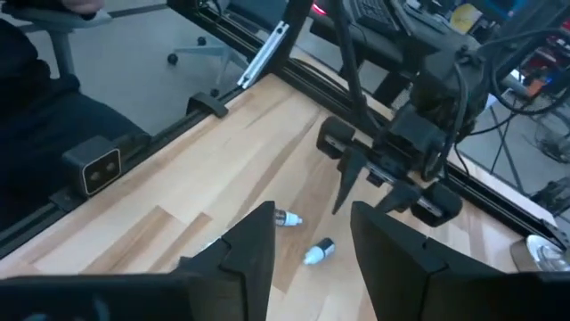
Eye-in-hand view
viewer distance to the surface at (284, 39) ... 574 millimeters
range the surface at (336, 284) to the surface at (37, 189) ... 497 millimeters
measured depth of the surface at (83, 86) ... 1464 millimeters
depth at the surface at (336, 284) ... 353 millimeters
